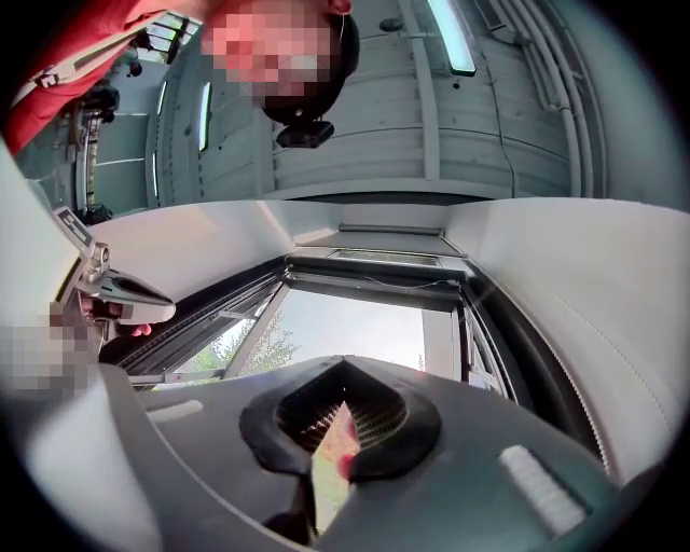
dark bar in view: Yep
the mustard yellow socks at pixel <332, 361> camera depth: No mustard yellow socks visible
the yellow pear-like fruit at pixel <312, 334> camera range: Can't see any yellow pear-like fruit
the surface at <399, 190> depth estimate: 112 centimeters
